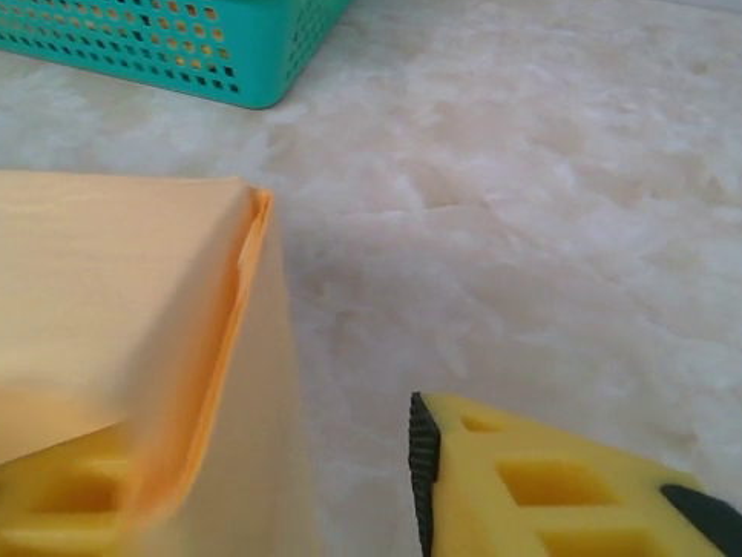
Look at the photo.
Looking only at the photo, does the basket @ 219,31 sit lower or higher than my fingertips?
The basket @ 219,31 is higher in the photo.
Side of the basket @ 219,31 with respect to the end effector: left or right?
Left, that's it.
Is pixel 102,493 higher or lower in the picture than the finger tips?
Pixel 102,493 is lower in the picture.
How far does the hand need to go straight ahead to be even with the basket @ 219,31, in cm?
Approx. 24 cm.
